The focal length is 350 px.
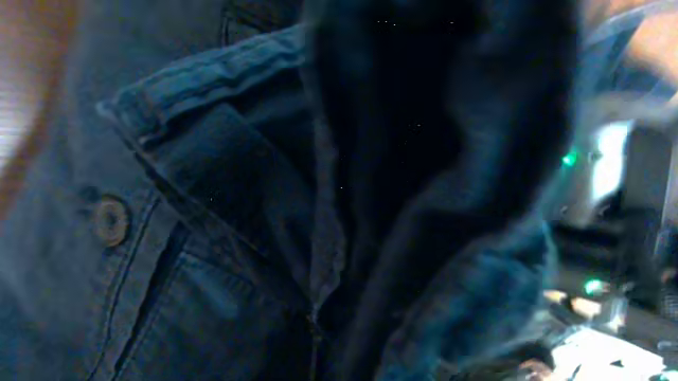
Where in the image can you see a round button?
(109, 220)

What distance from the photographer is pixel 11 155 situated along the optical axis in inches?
6.42

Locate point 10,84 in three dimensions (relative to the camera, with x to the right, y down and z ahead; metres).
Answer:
(-0.151, -0.049, 0.156)

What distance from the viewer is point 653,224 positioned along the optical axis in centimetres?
17.5

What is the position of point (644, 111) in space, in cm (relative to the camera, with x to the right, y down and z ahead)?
(14.2, -3.7, 16.0)

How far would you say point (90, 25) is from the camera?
165mm

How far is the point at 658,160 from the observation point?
0.16m

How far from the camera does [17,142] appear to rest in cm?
16.2

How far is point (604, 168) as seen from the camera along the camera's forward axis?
160mm

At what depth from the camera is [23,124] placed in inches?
6.35

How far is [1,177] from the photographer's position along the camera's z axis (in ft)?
0.54

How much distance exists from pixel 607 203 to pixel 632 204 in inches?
0.53

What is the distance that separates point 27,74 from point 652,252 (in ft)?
1.05

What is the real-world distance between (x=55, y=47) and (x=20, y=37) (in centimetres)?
1.2
